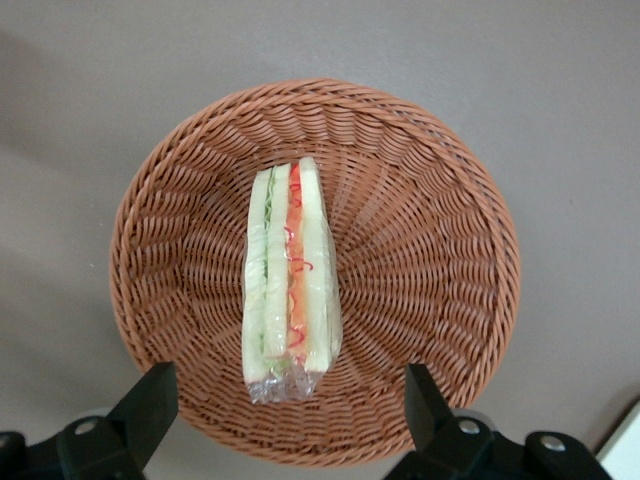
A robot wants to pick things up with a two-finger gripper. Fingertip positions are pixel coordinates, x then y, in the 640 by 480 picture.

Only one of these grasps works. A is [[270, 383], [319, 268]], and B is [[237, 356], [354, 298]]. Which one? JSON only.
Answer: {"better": "B", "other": "slips"}

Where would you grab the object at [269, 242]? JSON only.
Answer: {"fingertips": [[223, 312], [351, 296]]}

